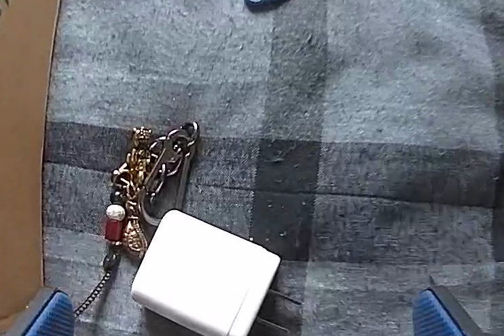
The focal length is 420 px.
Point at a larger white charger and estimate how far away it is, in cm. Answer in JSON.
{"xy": [206, 277], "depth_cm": 15.8}
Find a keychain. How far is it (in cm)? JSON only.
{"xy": [146, 181], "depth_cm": 18.6}
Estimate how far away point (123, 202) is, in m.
0.187
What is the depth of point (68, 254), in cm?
18.3
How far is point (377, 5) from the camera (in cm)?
19.9
